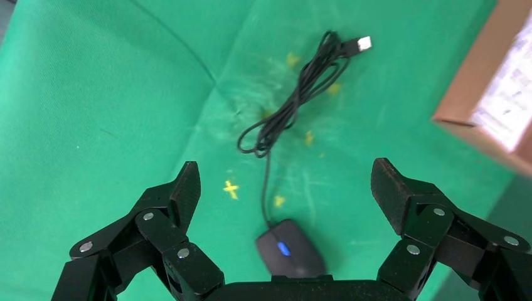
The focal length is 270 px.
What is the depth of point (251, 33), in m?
0.253
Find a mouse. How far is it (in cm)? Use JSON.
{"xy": [292, 258], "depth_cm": 30.6}
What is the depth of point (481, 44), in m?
0.312
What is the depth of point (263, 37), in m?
0.257
